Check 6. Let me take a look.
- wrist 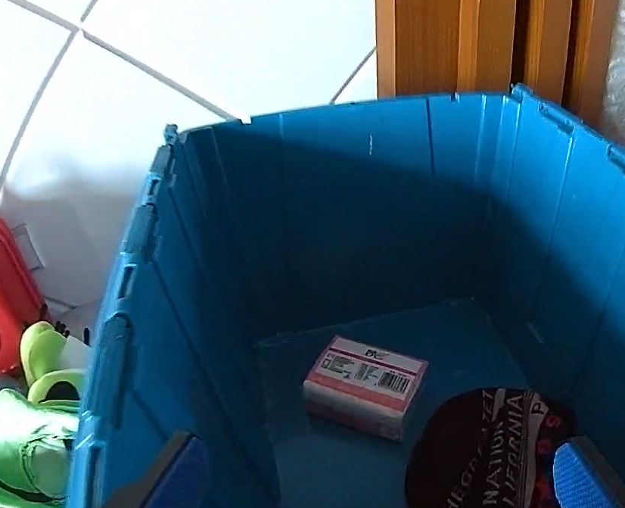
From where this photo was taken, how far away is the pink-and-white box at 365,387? ~465 millimeters.
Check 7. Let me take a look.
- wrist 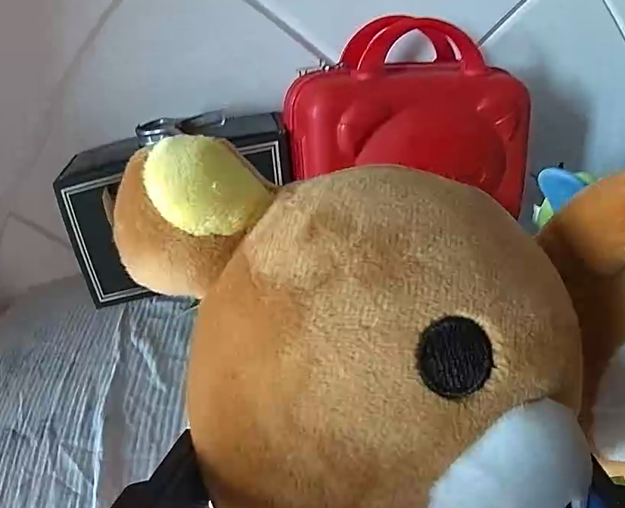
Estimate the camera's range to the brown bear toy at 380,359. ~79 millimeters.
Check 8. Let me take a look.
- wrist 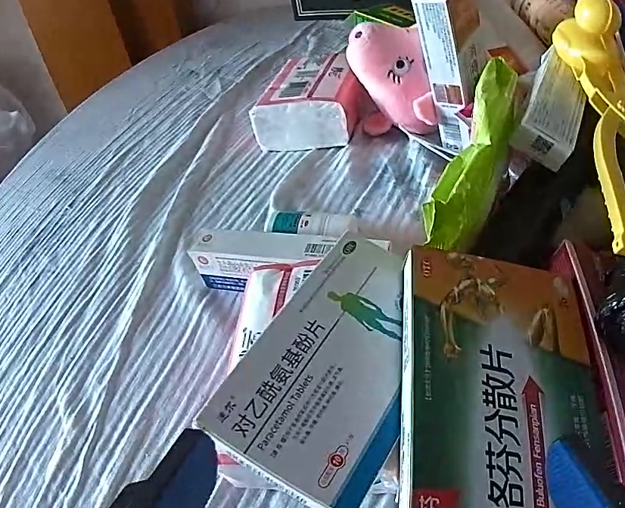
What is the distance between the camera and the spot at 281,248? ~285 millimeters.
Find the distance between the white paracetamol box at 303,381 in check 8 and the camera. ~177 millimeters.
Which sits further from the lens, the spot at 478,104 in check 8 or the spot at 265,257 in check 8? The spot at 265,257 in check 8.
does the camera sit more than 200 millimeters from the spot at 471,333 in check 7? No.
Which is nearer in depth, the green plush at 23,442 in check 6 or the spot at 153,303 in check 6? The spot at 153,303 in check 6.
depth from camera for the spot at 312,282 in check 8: ~208 millimeters.
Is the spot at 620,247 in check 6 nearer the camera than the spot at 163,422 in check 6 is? No.
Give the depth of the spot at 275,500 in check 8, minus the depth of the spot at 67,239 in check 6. -462 millimeters.
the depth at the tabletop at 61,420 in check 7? ~399 millimeters.
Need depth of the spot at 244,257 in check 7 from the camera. ~96 millimeters.
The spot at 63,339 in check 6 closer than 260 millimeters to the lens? No.
